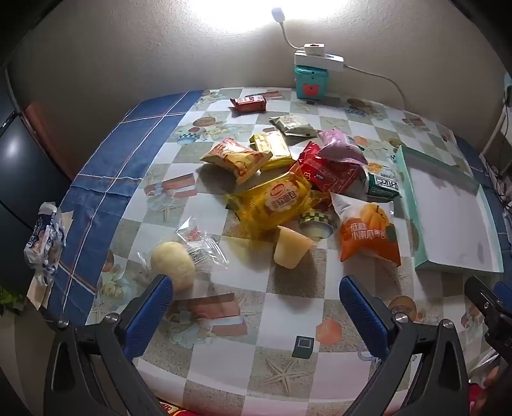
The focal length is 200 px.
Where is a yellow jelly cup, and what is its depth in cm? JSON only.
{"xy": [291, 246], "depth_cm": 19.6}
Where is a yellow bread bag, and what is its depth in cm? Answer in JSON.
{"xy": [278, 199], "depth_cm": 22.0}
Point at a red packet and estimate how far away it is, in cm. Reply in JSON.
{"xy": [326, 170], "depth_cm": 24.3}
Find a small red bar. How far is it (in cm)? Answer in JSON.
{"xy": [248, 104], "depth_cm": 36.9}
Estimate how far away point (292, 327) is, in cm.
18.2
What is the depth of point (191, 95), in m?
0.470
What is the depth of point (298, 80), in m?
0.368
